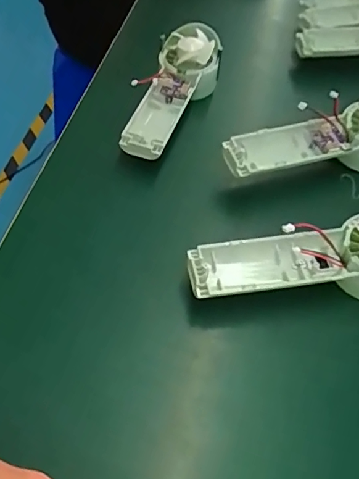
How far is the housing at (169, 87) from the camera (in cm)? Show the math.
Opposite edges: (211, 27), (128, 154)
Physical size ≈ 15.2 cm
Size in pixels = √((211 - 128)² + (154 - 27)²) = 152 px
Focal length ≈ 470 px
Depth = focal length · physical size / size in pixels = 470 · 15.2 / 152 = 47.0 cm
